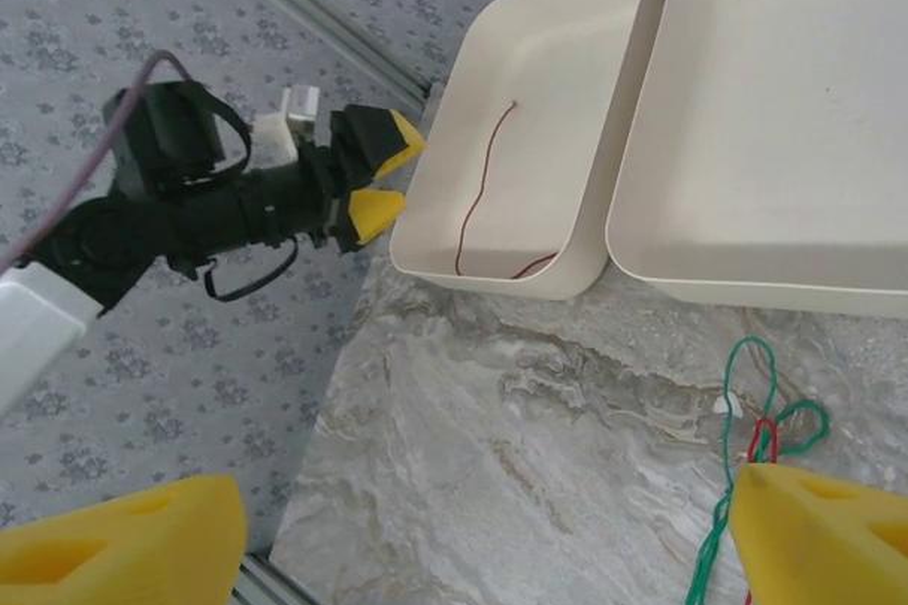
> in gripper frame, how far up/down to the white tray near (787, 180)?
Down 2.1 inches.
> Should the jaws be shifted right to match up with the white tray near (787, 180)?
Yes.
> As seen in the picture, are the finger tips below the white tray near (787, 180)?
Yes.
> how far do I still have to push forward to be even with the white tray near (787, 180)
14.7 inches.
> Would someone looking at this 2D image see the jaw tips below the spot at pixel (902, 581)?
No.
